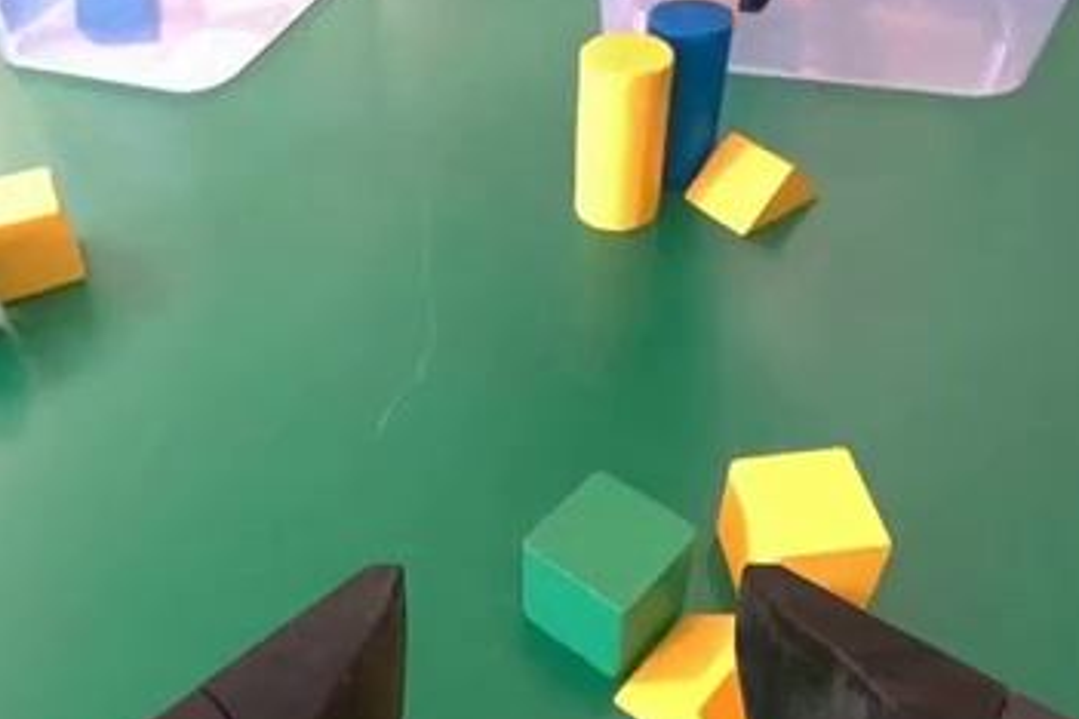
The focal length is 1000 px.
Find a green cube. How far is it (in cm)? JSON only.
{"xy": [607, 569], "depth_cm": 22.3}
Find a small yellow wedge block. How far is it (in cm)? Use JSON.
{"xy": [745, 182], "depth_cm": 35.4}
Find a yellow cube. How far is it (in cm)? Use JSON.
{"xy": [803, 523], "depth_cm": 22.9}
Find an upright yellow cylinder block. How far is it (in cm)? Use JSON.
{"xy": [622, 130], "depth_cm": 32.6}
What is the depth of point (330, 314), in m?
0.33
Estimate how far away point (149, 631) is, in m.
0.25
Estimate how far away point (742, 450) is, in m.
0.29
